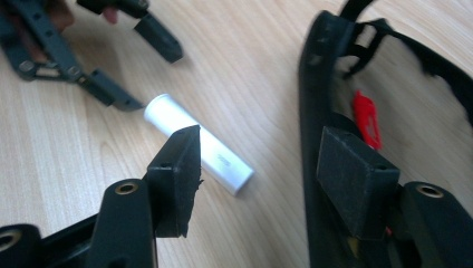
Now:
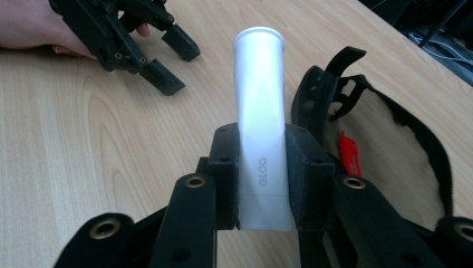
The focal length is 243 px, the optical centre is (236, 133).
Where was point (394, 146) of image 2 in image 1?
[419, 105]
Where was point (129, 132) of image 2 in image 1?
hidden
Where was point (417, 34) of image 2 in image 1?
out of view
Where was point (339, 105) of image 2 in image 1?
[355, 60]
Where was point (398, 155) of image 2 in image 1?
[424, 115]
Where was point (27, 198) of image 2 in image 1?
[12, 176]
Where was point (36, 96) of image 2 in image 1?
hidden
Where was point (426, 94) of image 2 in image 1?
[462, 41]
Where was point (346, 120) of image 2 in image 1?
[362, 76]
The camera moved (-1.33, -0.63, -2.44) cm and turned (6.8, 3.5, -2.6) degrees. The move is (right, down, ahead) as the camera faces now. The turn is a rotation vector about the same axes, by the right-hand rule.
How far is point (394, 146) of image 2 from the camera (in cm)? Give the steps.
Match in image 1: (419, 105)
Lens distortion: small
With the camera's turn undone = (419, 105) rotated by (-6.8, -3.5, 2.6) degrees = (396, 142)
Shift in y = 142 - 146 = -4 px, too small to triangulate
Depth ≈ 26.3 cm
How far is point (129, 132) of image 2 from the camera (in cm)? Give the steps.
Match in image 1: hidden, so can't triangulate
Depth ≈ 22.2 cm
